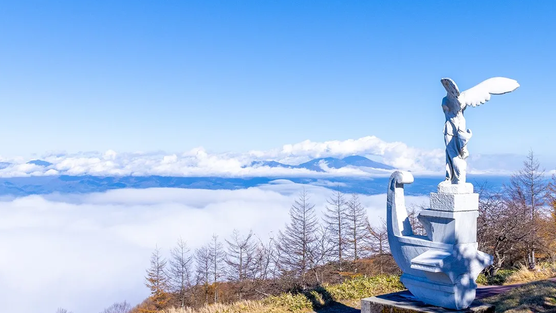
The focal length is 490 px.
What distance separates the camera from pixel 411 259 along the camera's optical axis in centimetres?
976

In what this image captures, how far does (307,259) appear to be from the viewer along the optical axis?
122 feet

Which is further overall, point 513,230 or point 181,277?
point 181,277

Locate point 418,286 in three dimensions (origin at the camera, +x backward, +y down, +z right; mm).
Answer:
(-9460, 2557, 2774)

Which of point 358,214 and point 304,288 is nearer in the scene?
point 304,288

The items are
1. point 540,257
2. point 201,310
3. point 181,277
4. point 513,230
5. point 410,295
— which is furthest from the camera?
point 181,277

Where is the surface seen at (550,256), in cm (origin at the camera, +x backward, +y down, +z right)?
(-2539, 548, 1480)

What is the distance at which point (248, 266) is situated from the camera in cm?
4614

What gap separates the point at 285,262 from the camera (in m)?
37.5

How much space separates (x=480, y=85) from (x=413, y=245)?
342 cm

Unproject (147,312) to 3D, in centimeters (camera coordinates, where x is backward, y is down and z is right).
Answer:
(-5052, 1533, -1252)

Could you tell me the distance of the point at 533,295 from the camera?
31.0 ft

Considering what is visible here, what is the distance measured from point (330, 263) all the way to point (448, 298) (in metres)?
29.1

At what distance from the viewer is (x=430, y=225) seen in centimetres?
951

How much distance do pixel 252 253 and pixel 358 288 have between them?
35372 millimetres

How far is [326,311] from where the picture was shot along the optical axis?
41.0 feet

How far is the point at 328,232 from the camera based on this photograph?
39364 millimetres

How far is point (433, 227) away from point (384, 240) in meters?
26.9

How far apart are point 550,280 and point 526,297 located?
2528mm

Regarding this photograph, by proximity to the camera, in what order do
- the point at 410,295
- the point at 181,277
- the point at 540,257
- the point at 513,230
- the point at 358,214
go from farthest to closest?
the point at 181,277 → the point at 358,214 → the point at 540,257 → the point at 513,230 → the point at 410,295

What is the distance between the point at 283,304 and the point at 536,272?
7627mm

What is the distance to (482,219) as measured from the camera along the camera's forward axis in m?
19.0
